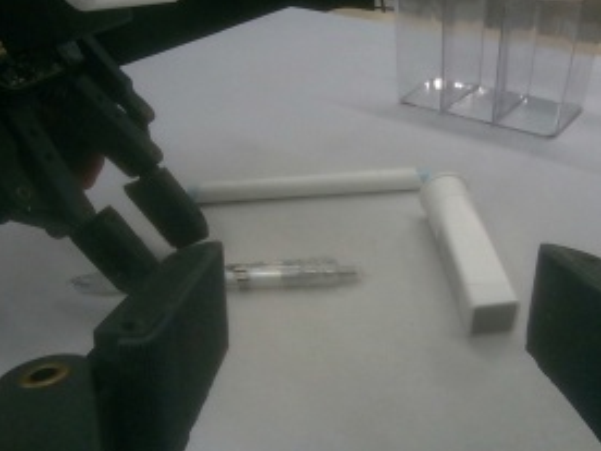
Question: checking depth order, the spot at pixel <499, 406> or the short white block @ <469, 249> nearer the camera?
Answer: spot at pixel <499, 406>

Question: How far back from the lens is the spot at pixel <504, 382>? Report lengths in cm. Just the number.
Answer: 17.3

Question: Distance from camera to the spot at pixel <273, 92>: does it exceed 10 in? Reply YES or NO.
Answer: YES

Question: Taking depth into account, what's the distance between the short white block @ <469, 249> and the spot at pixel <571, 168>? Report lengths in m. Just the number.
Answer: 0.125

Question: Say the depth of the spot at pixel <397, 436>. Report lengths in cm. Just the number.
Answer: 16.3

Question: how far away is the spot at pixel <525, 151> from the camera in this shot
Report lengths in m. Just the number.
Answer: 0.299

